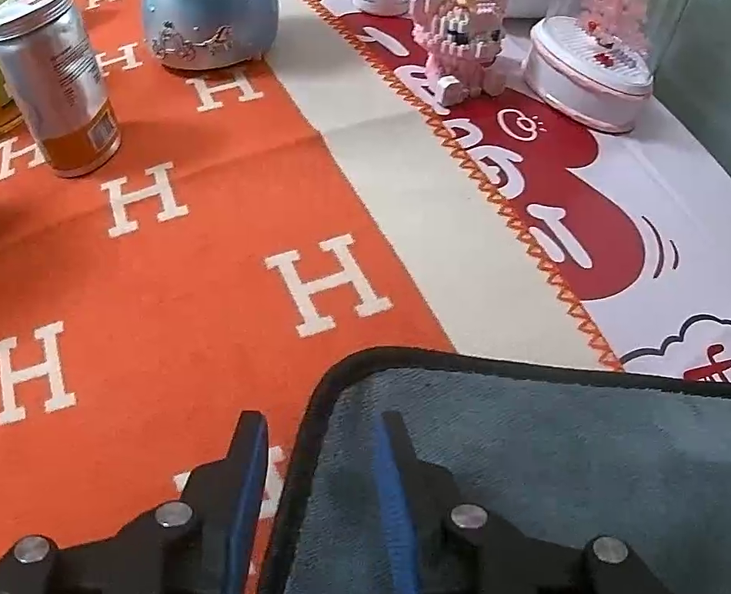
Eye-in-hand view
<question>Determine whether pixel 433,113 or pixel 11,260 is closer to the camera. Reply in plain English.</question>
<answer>I'd say pixel 11,260.</answer>
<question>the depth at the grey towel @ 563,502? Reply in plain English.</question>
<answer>About 0.163 m from the camera.</answer>
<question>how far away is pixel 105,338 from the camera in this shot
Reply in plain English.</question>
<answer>It's about 0.191 m away.</answer>
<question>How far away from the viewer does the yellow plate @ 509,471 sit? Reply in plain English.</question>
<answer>I'd need a view that shows the yellow plate, and this one doesn't.</answer>
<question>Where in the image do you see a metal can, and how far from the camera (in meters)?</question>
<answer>55,83, 0.190 m</answer>
